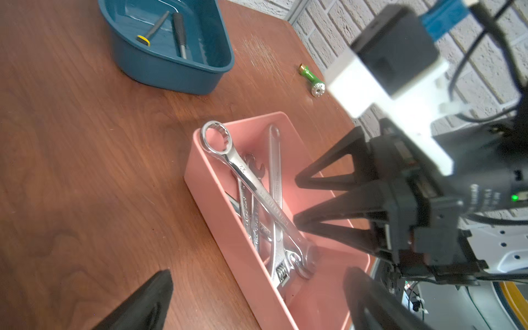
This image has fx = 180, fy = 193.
[request] The shallow pink tray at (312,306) within 15 in of the fingers' ends? Write 1 for yes and 0 for no.
[reply] 1
[request] Say whether the arm needs to shift left or right to align with the blue tub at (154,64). Use a full sentence.
[reply] In the photo, the blue tub is found to the left of the gripper.
[request] how far left or right do the fingers have to go to be in line with the open-end wrench at (230,157)
Use a full sentence.
[reply] Seen from the wrist camera, the open-end wrench at (230,157) is offset from the fingertips by 1.3 in left.
[request] How far into the scene is the blue tub, counting from the camera? Use a full sentence.
[reply] From the lens, the blue tub is about 9.1 in away.
[request] Is moving up or moving down in the wrist cam view what aims the gripper at the blue tub? Use a full sentence.
[reply] To point right at the blue tub, the image-frame shift for the gripper is up.
